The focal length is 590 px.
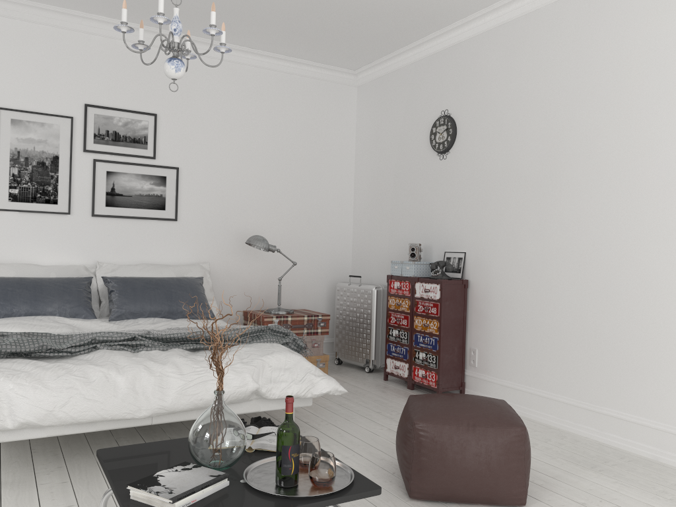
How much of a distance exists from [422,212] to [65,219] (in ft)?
9.96

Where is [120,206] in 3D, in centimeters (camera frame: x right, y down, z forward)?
(-188, -40, 506)

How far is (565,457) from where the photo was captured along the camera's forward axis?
131 inches

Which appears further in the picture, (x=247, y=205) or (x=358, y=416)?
(x=247, y=205)

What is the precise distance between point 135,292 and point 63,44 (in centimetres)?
216

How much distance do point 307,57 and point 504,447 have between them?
14.2 ft

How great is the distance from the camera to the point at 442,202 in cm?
500

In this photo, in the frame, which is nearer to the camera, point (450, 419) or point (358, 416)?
point (450, 419)

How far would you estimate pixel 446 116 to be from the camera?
4.94 meters

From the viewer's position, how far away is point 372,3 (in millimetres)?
4470

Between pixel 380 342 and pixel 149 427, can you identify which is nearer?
pixel 149 427

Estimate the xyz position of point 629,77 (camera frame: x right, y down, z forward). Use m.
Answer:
(1.76, -1.06, 3.54)

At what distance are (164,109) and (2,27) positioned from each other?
4.42ft

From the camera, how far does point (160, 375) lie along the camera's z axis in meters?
3.00

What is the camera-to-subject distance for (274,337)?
372 centimetres

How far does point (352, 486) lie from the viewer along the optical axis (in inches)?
79.4

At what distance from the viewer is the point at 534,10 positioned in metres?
4.17

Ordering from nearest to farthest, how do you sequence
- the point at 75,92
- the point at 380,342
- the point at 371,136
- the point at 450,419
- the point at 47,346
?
1. the point at 450,419
2. the point at 47,346
3. the point at 75,92
4. the point at 380,342
5. the point at 371,136

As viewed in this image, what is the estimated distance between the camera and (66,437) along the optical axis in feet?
11.1

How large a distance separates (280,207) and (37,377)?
3350mm

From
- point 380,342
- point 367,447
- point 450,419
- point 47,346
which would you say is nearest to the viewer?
point 450,419

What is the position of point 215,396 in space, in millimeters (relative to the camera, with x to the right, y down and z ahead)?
(-448, 523, 2142)

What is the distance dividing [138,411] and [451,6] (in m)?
3.62
